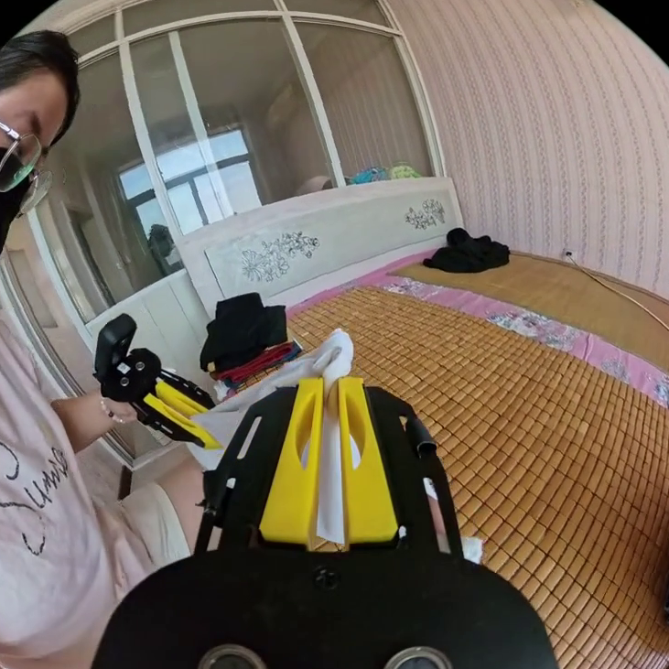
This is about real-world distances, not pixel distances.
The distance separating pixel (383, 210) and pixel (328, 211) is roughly 34 centimeters.
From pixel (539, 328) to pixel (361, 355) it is 58 centimeters.
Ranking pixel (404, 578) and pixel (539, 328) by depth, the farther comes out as pixel (539, 328).
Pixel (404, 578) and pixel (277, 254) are 120 centimeters apart.
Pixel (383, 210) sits 134 centimeters from the camera.
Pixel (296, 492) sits 6 centimeters from the camera.
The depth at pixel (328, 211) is 120 centimeters.
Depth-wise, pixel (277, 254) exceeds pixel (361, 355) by 39 centimeters.
